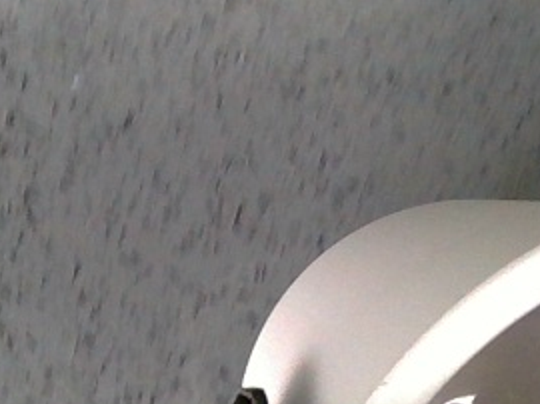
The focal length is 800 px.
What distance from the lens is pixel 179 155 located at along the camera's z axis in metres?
0.207

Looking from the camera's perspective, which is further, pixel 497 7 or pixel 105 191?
pixel 497 7

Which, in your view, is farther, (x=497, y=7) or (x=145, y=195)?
(x=497, y=7)

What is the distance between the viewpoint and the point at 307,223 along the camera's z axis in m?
0.210

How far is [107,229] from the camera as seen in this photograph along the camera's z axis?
0.660 feet

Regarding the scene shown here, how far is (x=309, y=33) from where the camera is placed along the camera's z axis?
21.9 centimetres

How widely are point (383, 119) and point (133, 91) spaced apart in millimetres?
67

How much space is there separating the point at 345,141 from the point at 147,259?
0.061 metres

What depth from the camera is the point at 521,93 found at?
0.226m

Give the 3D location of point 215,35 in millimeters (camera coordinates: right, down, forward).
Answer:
(-15, -44, 214)

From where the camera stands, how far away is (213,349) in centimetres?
20.1

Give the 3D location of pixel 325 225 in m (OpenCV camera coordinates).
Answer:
(0.014, 0.006, 0.211)

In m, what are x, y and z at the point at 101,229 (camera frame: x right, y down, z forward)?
(-0.043, 0.007, 0.201)

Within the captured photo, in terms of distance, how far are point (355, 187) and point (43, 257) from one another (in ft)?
0.272

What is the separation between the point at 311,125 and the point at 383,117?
2.0cm

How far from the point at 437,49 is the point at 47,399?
0.139 metres

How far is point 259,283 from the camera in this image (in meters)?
0.205

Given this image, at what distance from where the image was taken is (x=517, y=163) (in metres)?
0.223

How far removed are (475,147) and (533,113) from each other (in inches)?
0.77

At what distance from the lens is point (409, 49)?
0.223m
